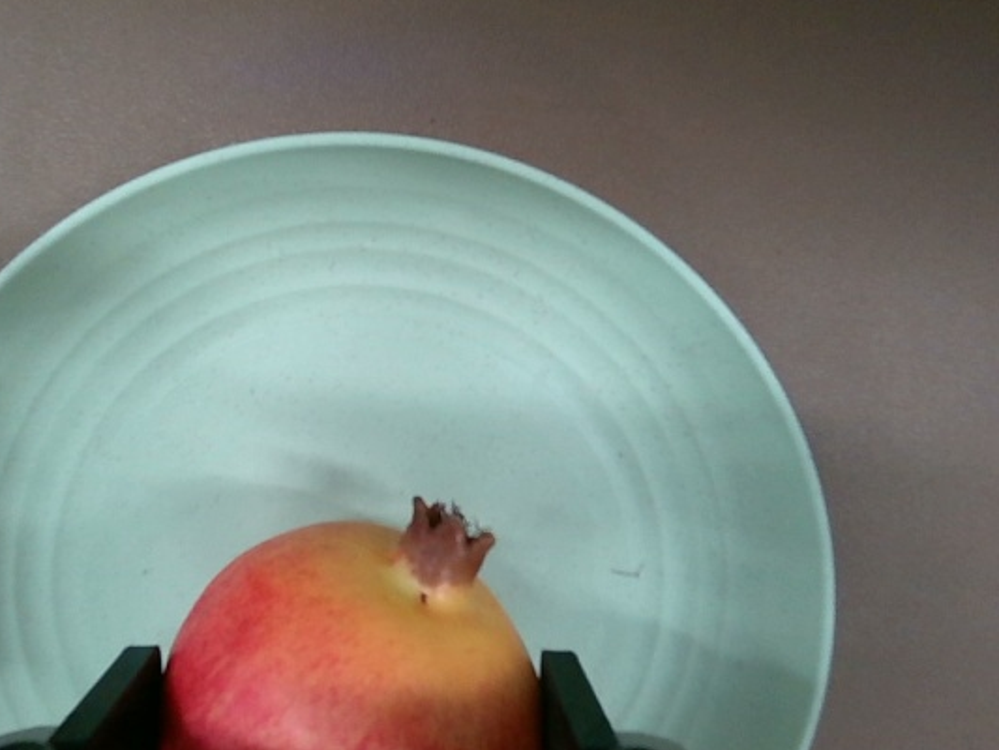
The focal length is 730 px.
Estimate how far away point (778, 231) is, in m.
0.190
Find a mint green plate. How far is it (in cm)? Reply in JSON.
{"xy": [283, 332], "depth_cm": 18.5}
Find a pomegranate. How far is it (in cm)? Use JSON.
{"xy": [351, 711], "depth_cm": 12.0}
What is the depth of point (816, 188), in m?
0.189
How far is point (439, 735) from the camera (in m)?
0.122
